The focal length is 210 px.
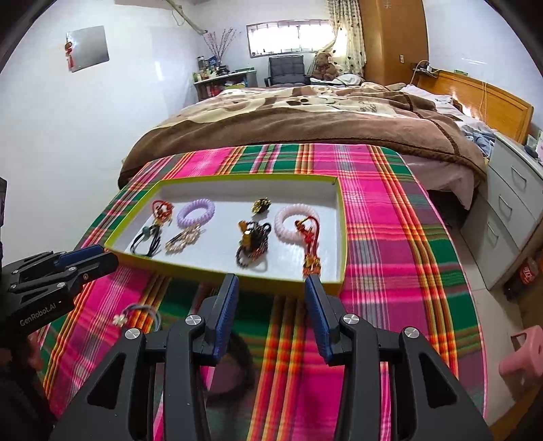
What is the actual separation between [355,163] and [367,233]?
0.170 m

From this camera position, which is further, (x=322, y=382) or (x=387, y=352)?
(x=322, y=382)

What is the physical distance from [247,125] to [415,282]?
2.514 feet

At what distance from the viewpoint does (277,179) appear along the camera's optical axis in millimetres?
267

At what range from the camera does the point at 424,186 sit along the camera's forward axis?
61.8cm

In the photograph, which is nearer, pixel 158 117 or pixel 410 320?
pixel 410 320

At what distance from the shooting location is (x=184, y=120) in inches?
31.66

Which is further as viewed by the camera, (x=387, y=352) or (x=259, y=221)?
(x=259, y=221)

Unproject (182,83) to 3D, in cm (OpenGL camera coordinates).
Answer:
(-103.3, 170.2, -187.8)

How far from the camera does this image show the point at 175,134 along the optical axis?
76.4 cm

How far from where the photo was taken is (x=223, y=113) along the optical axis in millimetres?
855

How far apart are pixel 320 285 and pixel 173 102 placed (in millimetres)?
2454

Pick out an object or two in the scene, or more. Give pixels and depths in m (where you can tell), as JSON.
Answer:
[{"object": "brown blanket", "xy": [339, 132], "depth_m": 0.646}, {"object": "tall wardrobe", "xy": [393, 37]}, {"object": "curtained window", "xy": [288, 35]}, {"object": "bed", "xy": [305, 115], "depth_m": 0.770}, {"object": "teddy bear", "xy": [323, 64], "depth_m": 1.943}]

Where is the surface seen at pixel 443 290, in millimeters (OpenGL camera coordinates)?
(172, -63, -147)

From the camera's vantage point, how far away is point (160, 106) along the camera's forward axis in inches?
64.12

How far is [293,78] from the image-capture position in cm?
210.7

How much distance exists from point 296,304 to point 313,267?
3.9 centimetres

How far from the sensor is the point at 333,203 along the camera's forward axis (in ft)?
0.833
